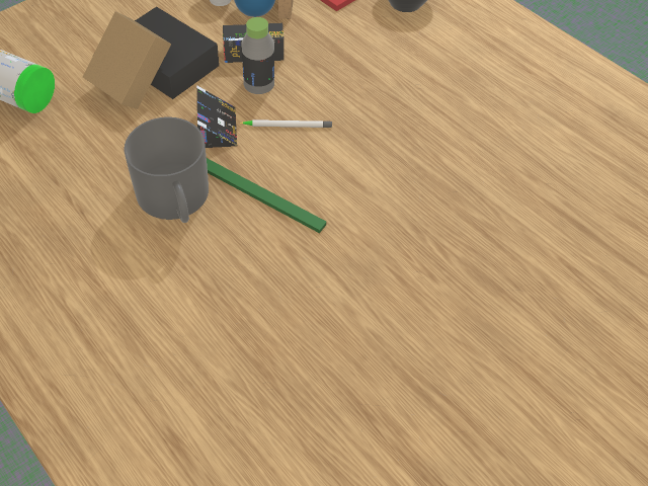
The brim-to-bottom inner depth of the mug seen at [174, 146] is 8 cm.
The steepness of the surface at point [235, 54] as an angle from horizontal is 90 degrees.
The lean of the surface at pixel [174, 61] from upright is 90 degrees.
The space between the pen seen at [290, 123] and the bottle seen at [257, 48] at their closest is 6 cm.
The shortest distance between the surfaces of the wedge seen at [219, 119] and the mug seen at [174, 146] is 3 cm.
